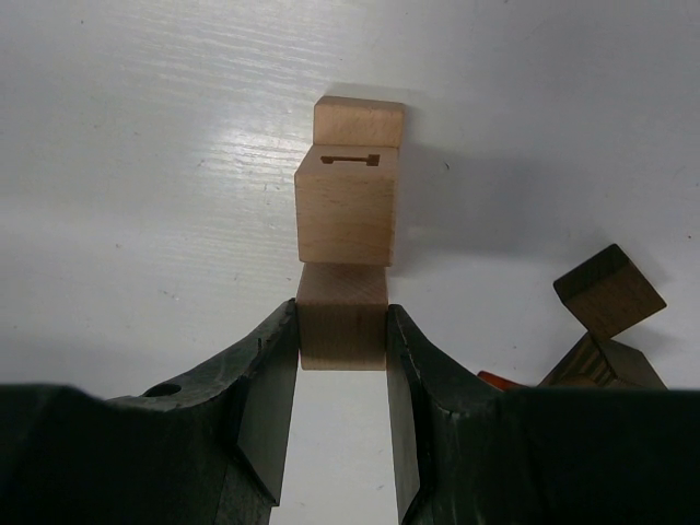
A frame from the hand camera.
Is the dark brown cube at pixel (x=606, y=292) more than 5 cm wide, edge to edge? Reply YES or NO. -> NO
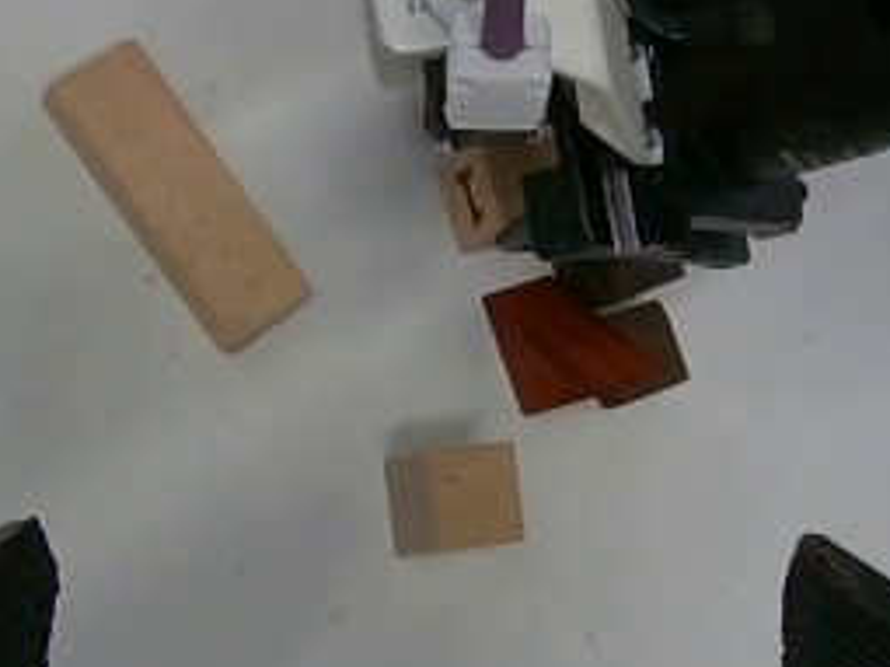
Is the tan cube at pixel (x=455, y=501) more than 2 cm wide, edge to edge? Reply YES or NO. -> YES
